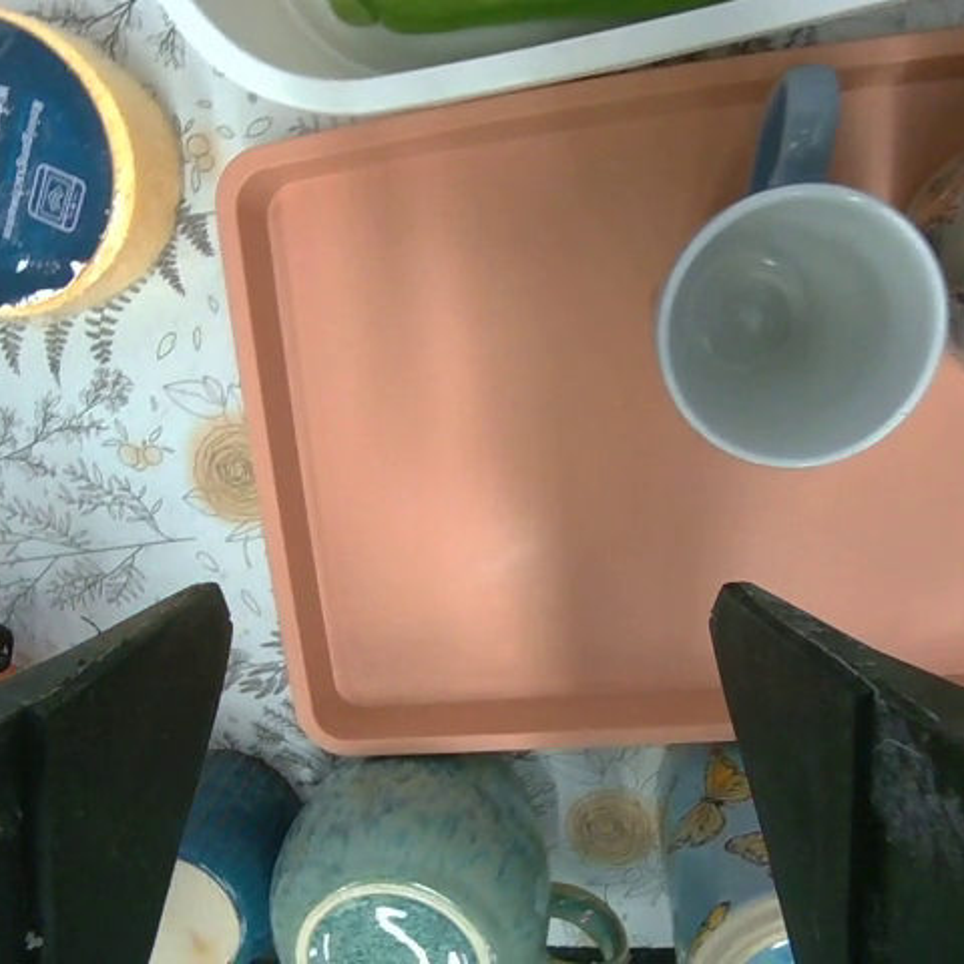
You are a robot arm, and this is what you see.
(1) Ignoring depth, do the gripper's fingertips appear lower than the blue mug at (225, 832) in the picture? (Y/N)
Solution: N.
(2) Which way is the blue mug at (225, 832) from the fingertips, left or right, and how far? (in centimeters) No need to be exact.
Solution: 10 cm left.
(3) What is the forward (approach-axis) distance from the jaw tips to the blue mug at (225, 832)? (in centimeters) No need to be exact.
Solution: 4 cm.
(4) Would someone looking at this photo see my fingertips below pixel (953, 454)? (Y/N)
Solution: Y.
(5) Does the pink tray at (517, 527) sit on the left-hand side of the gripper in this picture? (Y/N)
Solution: N.
